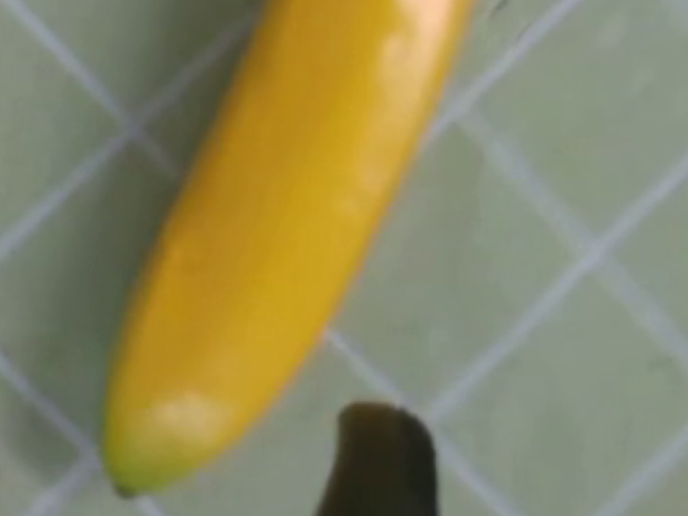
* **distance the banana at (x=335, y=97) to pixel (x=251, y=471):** 8.1cm
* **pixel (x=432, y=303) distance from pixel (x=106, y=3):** 8.4cm
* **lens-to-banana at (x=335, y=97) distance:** 22.5cm
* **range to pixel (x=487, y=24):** 26.9cm
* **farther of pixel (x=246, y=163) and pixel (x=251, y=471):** pixel (x=251, y=471)
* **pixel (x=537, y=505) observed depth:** 27.7cm
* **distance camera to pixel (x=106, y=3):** 25.7cm
